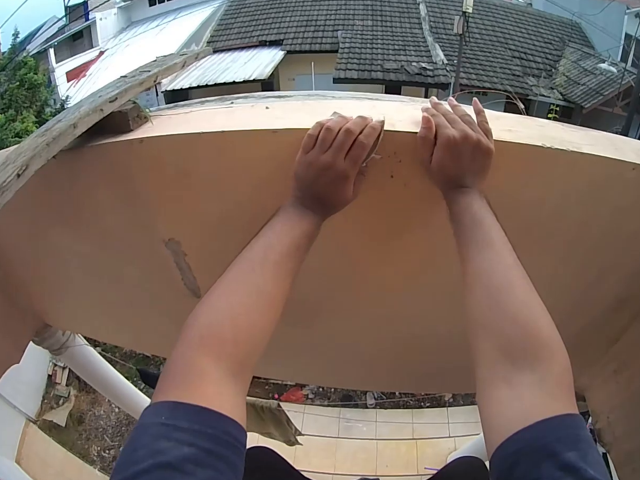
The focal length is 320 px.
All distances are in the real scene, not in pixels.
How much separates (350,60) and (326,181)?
9374 mm

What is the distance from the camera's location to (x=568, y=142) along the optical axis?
1.265 feet

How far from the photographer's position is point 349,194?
0.427 meters

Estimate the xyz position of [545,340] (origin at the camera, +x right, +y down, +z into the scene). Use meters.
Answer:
(0.199, 0.096, 0.230)

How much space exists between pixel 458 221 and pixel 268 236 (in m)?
0.231

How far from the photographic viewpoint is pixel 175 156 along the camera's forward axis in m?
0.490

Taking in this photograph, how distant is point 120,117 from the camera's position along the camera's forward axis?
486mm

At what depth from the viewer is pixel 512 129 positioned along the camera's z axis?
16.32 inches

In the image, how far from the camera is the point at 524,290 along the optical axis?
0.275 metres

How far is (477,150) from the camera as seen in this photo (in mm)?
373

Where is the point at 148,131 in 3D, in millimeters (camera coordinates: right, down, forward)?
(-304, -181, 484)

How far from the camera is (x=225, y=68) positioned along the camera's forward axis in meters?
8.588

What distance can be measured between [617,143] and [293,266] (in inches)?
24.06

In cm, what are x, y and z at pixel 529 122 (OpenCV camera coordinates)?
(35.4, -19.9, 44.1)

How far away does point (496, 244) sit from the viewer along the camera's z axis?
0.323 metres
